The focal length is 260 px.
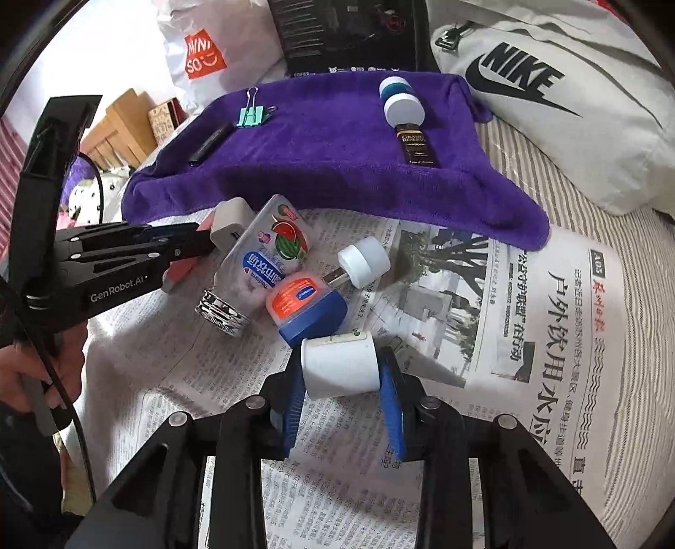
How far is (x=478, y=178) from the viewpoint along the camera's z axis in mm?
121

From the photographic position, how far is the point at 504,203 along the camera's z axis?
12.2 centimetres

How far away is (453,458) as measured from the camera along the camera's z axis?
52 millimetres

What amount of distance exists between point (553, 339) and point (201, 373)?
0.208m

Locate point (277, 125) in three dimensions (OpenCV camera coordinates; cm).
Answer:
(-7.5, -18.5, 24.8)

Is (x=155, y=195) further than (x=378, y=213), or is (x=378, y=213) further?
(x=155, y=195)

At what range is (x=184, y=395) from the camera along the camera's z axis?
0.409 feet

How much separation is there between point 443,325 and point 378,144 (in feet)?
0.532

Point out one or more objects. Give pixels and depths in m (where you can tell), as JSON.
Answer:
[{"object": "pale grey Nike bag", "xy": [561, 97]}, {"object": "white-capped USB stick", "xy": [359, 262], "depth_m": 0.129}, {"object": "striped bed cover", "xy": [650, 338]}, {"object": "short white cylindrical container", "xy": [341, 366], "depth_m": 0.102}]

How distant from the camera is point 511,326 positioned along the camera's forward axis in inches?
4.71

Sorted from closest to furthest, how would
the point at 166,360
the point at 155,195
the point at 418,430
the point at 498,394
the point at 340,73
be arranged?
the point at 418,430 < the point at 498,394 < the point at 166,360 < the point at 155,195 < the point at 340,73

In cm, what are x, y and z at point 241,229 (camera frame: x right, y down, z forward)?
(-6.5, -3.7, 15.5)

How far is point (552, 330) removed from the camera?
0.111 meters

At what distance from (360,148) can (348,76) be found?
0.458 ft

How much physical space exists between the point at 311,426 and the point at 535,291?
0.477 feet

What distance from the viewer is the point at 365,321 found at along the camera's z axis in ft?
0.451

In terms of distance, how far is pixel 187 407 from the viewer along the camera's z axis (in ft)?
0.385

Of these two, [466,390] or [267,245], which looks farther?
[267,245]
